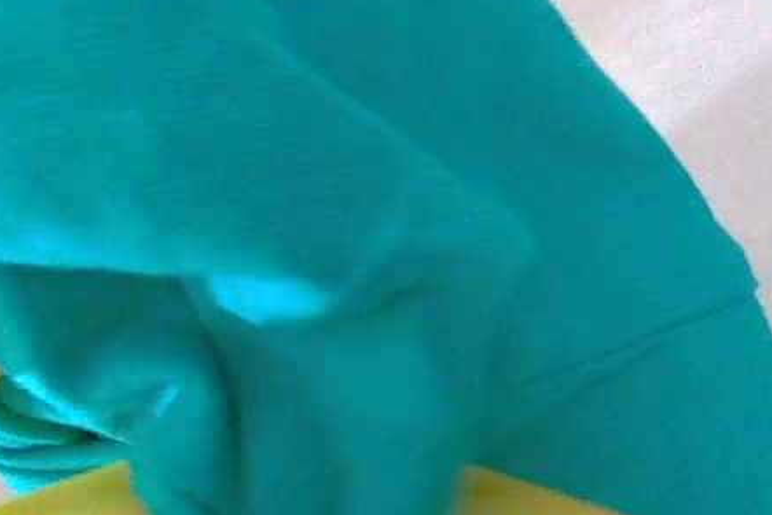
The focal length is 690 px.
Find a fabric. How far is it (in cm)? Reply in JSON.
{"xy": [315, 343], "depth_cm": 6.5}
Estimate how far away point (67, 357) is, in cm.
6.6
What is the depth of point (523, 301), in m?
0.083
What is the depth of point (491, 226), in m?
0.072
